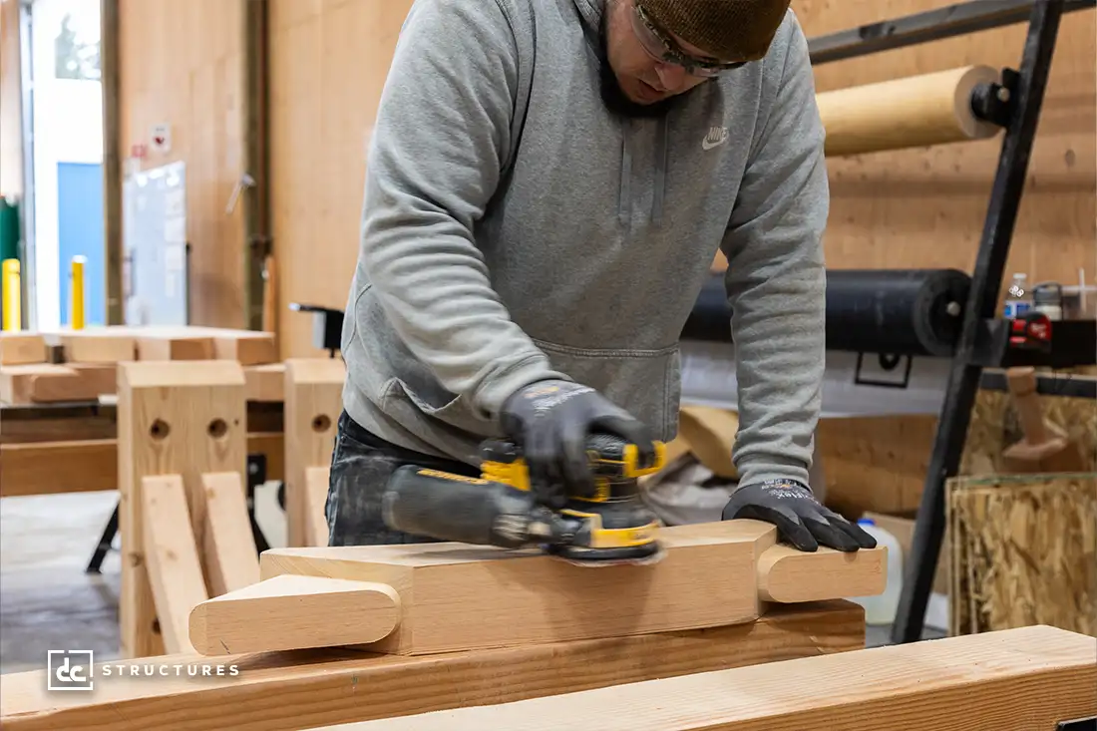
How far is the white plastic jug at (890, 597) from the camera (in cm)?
332.4
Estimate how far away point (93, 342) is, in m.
2.938
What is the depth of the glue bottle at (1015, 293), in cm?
324.8
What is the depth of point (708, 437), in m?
3.160
